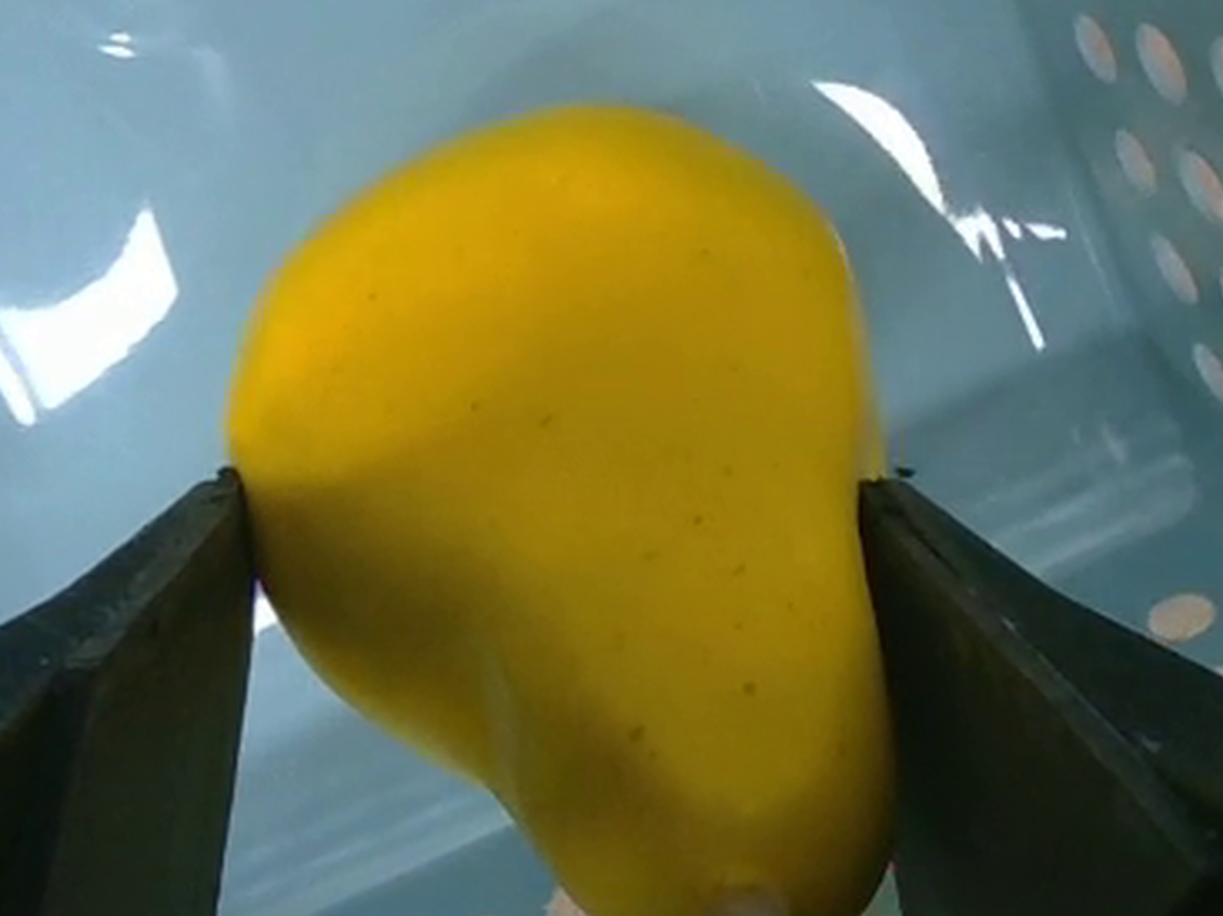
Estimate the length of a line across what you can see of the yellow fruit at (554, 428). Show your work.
True size ≈ 7.3 cm
Opposite edges: (544, 116), (569, 891)
Apparent size = √((569 - 544)² + (891 - 116)²) = 775 px
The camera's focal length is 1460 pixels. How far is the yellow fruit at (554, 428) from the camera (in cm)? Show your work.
Distance from the camera = focal length × true size / apparent size = 1460 × 7.3 / 775 = 13.8 cm
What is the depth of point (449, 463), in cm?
13.2
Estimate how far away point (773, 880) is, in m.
0.12
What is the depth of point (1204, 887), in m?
0.07
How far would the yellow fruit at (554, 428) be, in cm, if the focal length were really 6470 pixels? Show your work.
Distance from the camera = focal length × true size / apparent size = 6470 × 7.3 / 775 = 60.9 cm
